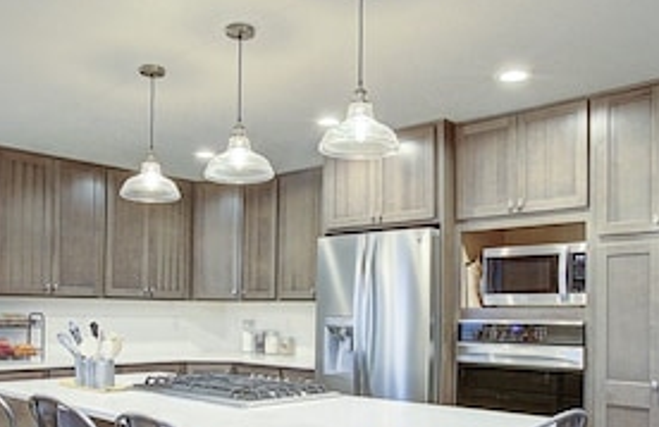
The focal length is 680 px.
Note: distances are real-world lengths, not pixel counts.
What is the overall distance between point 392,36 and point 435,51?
0.26 metres

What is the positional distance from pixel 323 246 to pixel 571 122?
5.62ft

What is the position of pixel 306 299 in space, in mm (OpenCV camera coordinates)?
(-183, 712, 5449)

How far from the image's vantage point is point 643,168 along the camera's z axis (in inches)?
139

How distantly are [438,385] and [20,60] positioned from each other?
110 inches

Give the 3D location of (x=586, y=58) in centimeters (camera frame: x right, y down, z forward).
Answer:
(118, -69, 328)

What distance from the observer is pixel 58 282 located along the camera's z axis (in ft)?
16.9

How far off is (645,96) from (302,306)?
3.25 m

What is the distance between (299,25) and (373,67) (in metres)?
0.59

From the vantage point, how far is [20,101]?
3.99 metres

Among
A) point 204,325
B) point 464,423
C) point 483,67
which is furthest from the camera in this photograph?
point 204,325

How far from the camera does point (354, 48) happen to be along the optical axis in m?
3.19

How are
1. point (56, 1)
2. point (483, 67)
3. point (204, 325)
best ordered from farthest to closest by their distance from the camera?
point (204, 325) > point (483, 67) > point (56, 1)

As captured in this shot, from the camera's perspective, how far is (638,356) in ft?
11.2

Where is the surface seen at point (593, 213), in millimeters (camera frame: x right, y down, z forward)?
(1409, 18, 3682)

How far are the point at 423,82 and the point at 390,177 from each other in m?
0.95

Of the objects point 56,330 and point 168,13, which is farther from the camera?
point 56,330

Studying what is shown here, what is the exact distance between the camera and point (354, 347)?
4218 mm

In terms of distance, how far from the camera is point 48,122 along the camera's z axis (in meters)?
4.43

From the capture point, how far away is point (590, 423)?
3.49 metres

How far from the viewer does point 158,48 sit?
126 inches

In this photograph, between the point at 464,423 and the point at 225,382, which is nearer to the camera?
the point at 464,423
